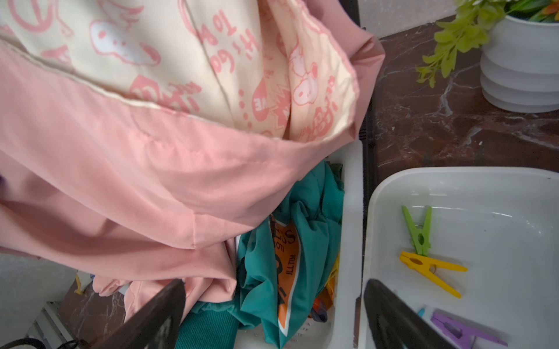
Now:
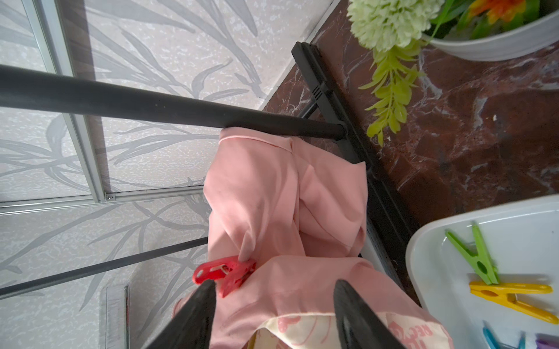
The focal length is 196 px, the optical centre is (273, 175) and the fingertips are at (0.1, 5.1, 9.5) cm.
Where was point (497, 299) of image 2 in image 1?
[420, 267]
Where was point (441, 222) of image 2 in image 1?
[409, 171]
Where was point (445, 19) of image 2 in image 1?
[523, 6]
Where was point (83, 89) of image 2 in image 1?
out of view
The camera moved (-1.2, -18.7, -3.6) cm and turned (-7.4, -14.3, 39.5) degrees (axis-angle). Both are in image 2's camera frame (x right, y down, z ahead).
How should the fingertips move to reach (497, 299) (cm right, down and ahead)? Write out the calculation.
Match in image 1: (420, 267)
Lens distortion: small
Without the rotation = (420, 267) rotated by (7.4, 14.3, -39.5) degrees = (536, 99)
Disparity in y = 99 − 299 = -200 px
Pixels from centre = 99 − 175 = -76 px
Depth = (focal length × move down − pixels from centre × move ahead) ÷ disparity = (196 × (-18.7) − (-76) × (-3.6)) ÷ (-200) = (-3665.2 − 273.6) ÷ (-200) = -3938.8 ÷ (-200) = 19.7 cm
Right of the camera ≈ 22.5 cm
Down from the camera ≈ 11.6 cm
From the fingertips = (right, down, depth) − fingertips = (22.5, 11.6, 19.7) − (0.1, 5.1, 9.5) = (22.4, 6.5, 10.2) cm
Between the fingers? no
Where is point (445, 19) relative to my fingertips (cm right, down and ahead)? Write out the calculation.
Match in image 1: (523, 6)
Lens distortion: small
Without the rotation = (523, 6) rotated by (7.4, 14.3, -39.5) degrees = (466, -372)
Disparity in y = -372 − 19 = -391 px
Pixels from centre = -372 − 175 = -547 px
Depth = (focal length × move down − pixels from centre × move ahead) ÷ disparity = (196 × (-18.7) − (-547) × (-3.6)) ÷ (-391) = (-3665.2 − 1969.2) ÷ (-391) = -5634.4 ÷ (-391) = 14.4 cm
Right of the camera ≈ 12.7 cm
Down from the camera ≈ -10.7 cm
From the fingertips = (right, down, depth) − fingertips = (12.7, -10.7, 14.4) − (0.1, 5.1, 9.5) = (12.6, -15.8, 4.9) cm
Between the fingers? no
